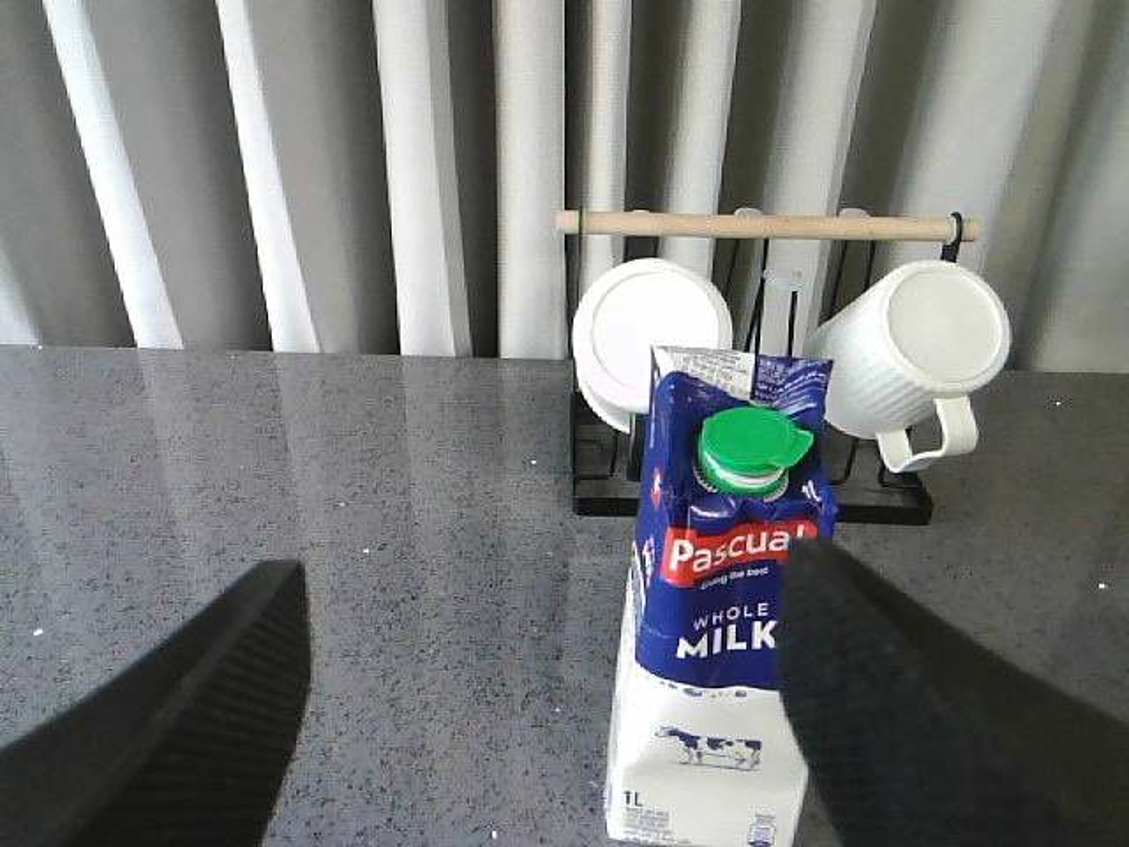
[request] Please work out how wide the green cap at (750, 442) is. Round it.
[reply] 0.03 metres
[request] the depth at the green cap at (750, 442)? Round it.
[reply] 0.28 metres
